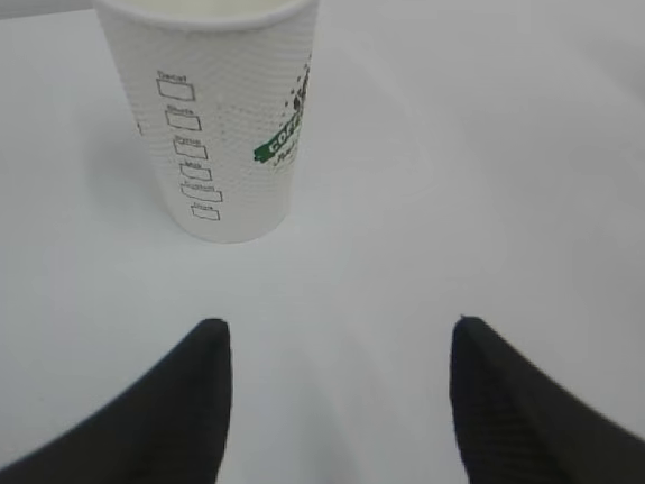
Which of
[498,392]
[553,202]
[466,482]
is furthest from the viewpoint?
[553,202]

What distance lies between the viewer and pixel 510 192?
27.3 centimetres

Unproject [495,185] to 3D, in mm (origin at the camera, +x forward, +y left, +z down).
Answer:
(276, -87, -28)

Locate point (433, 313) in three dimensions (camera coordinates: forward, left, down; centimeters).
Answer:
(22.5, -4.5, 2.9)

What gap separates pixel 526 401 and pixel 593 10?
411 millimetres

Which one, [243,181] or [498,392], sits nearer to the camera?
[498,392]

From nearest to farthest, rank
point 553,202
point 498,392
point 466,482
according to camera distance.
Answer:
point 498,392
point 466,482
point 553,202

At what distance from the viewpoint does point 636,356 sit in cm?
21.7

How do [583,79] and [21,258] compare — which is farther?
[583,79]

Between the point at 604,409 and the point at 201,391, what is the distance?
16.5cm

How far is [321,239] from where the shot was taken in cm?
24.7

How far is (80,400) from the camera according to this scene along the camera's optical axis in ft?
0.639

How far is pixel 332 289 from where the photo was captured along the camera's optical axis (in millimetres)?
230

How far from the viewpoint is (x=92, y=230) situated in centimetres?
24.3

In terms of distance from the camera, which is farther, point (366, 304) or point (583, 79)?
point (583, 79)

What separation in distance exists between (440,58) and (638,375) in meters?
0.222

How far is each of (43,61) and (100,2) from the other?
0.668 feet

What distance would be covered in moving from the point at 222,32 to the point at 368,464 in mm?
142

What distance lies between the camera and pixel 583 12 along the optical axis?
0.398 metres

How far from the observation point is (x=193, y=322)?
8.54 inches

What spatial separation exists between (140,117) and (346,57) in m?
0.187

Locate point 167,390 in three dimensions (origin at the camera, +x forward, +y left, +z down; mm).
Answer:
(87, 24, 23)

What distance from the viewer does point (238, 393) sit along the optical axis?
20.0 centimetres
